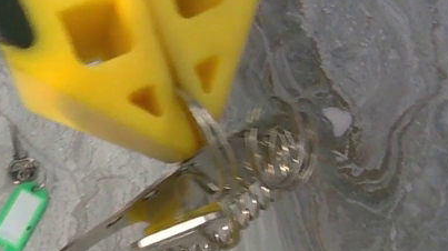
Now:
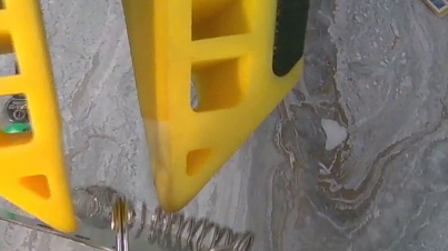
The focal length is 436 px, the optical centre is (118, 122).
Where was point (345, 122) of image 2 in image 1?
[346, 106]
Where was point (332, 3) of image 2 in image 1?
[298, 3]
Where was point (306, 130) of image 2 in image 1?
[310, 122]
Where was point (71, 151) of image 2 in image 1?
[83, 198]
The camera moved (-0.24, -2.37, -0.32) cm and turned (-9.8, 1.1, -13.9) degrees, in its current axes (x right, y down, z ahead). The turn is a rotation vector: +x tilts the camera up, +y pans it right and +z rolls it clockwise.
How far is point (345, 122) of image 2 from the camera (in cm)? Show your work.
Match in image 1: (346, 106)
Lens distortion: small
With the camera's turn undone = (346, 106) rotated by (9.8, -1.1, 13.9) degrees = (344, 86)
Parallax in y = 86 - 122 = -36 px
Pixels from centre = 86 - 122 = -36 px
Depth = (focal length * move down - pixels from centre * move ahead) / parallax = (436 * (-2.37) - (-36) * (-0.32)) / (-36) = (-1033.32 - 11.52) / (-36) = -1044.84 / (-36) = 29.0 cm
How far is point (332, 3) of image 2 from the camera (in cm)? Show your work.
Match in image 1: (298, 3)
Lens distortion: small
With the camera's turn undone = (298, 3) rotated by (9.8, -1.1, 13.9) degrees = (331, -30)
Parallax in y = -30 - 3 = -33 px
Pixels from centre = -30 - 122 = -152 px
Depth = (focal length * move down - pixels from centre * move ahead) / parallax = (436 * (-2.37) - (-152) * (-0.32)) / (-33) = (-1033.32 - 48.64) / (-33) = -1081.96 / (-33) = 32.8 cm
